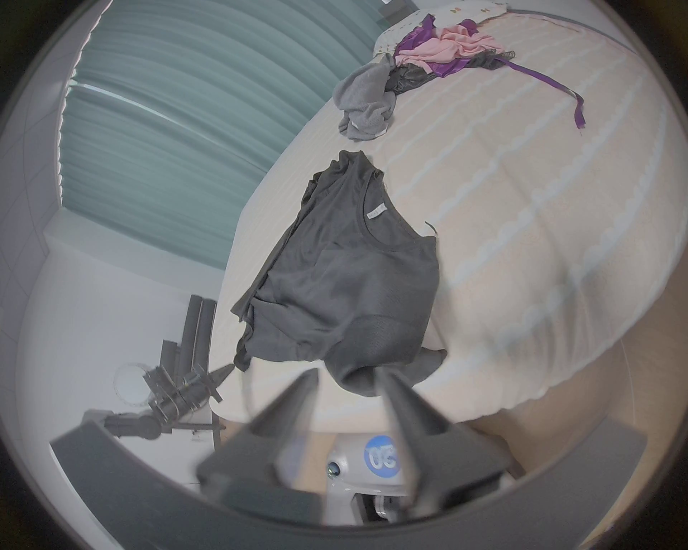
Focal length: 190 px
Question: depth check: the point at x=368, y=155 vs the point at x=212, y=170, which is farther
Answer: The point at x=212, y=170 is more distant.

Question: depth check: the point at x=490, y=329 vs the point at x=464, y=220, which is farther
Answer: The point at x=464, y=220 is more distant.

Question: depth check: the point at x=188, y=277 vs the point at x=469, y=348, which is farther
Answer: The point at x=188, y=277 is more distant.

Question: Give me the depth of the point at x=300, y=156.
Answer: It's roughly 717mm from the lens.

Question: how far between the point at x=490, y=329 and the point at x=212, y=170
Answer: About 2038mm, straight-line.

Question: For the log: distance between the point at x=300, y=156 and the point at x=464, y=220?
Answer: Approximately 778mm.

